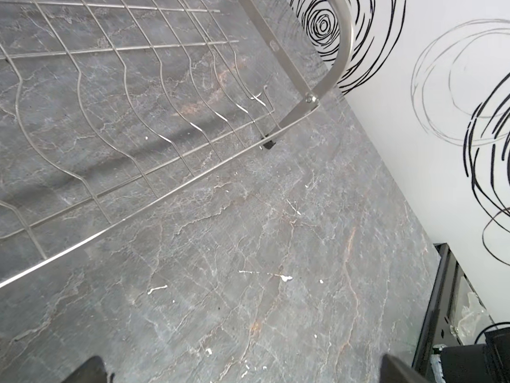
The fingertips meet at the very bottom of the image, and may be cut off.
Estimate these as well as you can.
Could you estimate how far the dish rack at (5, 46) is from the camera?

21.3 centimeters, roughly.

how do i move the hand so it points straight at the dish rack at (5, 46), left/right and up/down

17.2 centimeters left and 8.7 centimeters up in the gripper's own frame.

